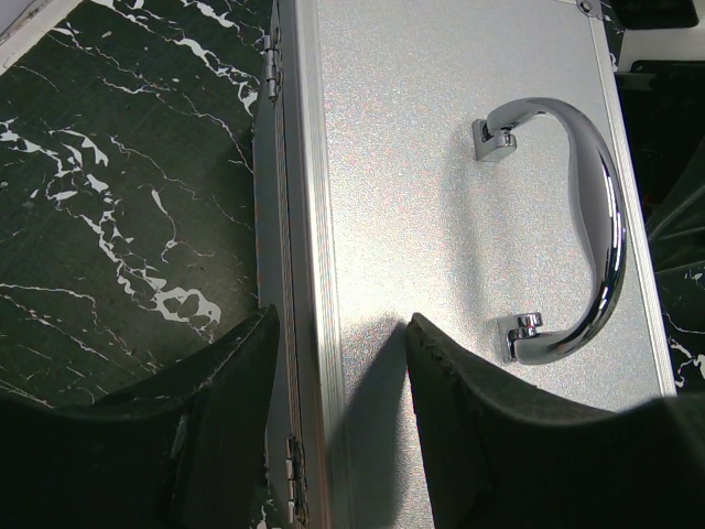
Relative to the camera, the surface at 539,364 sits at a depth of 15.6 cm.
The camera sees the surface at 55,315 at a depth of 25.9 cm.
The distance between the lens and the surface at 423,389 is 11.4 cm.
